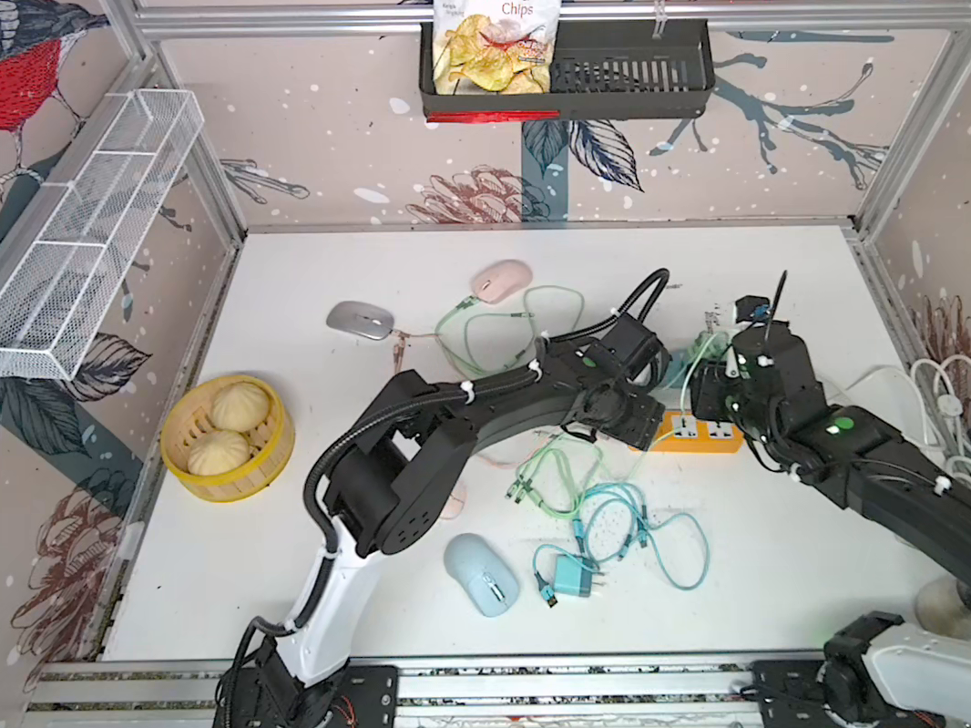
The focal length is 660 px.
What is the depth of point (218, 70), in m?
1.052
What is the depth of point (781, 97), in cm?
108.5
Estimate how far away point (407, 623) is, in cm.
81.1
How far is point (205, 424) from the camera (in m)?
0.953
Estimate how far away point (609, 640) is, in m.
0.802
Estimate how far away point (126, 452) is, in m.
0.952
